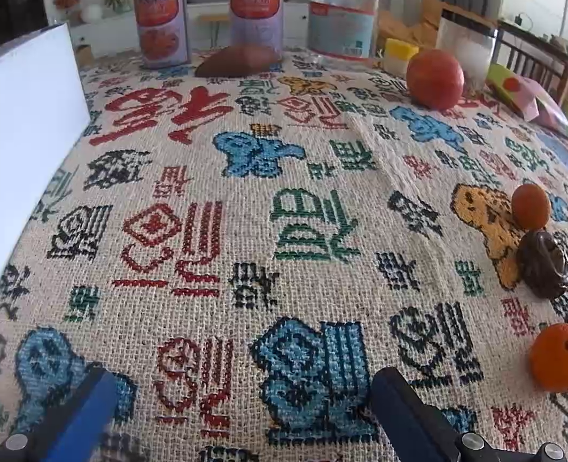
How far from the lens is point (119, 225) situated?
0.158 metres

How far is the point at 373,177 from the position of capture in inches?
8.00

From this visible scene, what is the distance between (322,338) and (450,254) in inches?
3.48

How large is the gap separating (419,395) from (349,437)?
3.3 cm

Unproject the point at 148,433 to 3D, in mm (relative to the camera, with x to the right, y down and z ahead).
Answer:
(-45, 67, 89)

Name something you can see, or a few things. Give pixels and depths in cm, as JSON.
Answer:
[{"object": "jar", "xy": [344, 16], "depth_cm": 32.4}, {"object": "red apple", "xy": [435, 80], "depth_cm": 28.4}, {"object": "brown oblong fruit", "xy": [240, 61], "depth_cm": 31.4}]

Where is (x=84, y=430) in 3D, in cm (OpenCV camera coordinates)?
(-5.6, 5.5, 6.8)

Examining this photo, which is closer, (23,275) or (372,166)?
(23,275)

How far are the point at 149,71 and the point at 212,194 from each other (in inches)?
10.91

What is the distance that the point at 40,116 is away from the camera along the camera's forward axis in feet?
0.545

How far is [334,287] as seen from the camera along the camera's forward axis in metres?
0.140

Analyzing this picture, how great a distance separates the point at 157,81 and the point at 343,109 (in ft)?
0.658

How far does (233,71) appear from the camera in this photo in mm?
320

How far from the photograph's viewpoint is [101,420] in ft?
0.263

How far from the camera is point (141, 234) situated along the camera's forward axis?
0.506ft

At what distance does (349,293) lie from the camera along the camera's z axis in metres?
0.138

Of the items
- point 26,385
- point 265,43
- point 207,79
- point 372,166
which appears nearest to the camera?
point 26,385

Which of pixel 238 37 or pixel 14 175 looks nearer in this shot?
pixel 14 175
